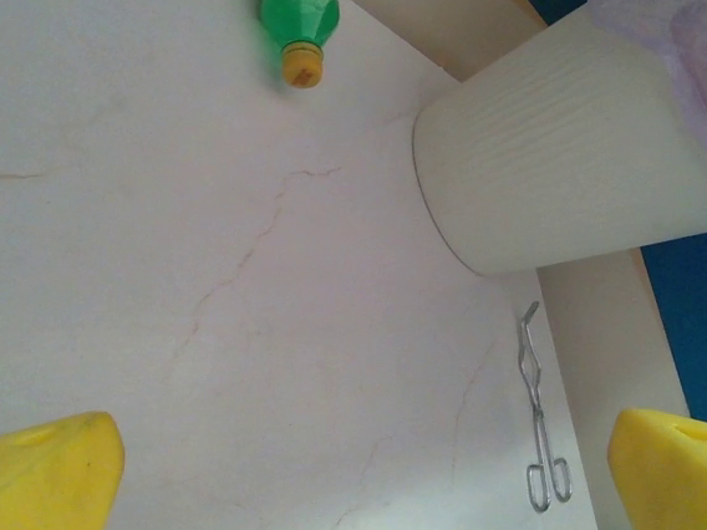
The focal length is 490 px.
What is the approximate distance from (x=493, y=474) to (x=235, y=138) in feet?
1.245

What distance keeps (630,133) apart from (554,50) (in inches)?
4.18

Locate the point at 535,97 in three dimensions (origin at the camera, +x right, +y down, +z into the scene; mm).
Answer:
(161, -148, 426)

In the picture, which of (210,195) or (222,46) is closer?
(210,195)

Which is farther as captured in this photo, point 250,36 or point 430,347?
point 430,347

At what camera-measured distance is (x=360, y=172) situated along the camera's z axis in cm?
43.6

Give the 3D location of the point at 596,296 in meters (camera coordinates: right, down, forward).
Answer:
(0.355, 0.046, 0.710)

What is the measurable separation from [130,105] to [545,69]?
34.2cm

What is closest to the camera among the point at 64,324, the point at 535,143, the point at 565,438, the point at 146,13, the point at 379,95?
the point at 64,324

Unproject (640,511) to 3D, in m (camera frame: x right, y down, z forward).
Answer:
(0.050, 0.043, 0.085)

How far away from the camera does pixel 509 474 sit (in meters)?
0.489

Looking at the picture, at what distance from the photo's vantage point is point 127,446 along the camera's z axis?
0.230m

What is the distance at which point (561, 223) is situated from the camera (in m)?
0.449

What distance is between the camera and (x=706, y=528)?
6.9 cm

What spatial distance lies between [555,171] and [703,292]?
1.205 ft

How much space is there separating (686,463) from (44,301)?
239 mm

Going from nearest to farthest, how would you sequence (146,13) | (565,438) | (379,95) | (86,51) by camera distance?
(86,51) → (146,13) → (379,95) → (565,438)

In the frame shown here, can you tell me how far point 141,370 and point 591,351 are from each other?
2.132 ft

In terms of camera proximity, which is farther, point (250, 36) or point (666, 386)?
point (666, 386)

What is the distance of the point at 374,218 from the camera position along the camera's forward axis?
1.421ft

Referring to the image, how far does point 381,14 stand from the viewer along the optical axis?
55.7cm

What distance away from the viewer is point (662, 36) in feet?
1.135

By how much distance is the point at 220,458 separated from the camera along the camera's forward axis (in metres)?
0.264
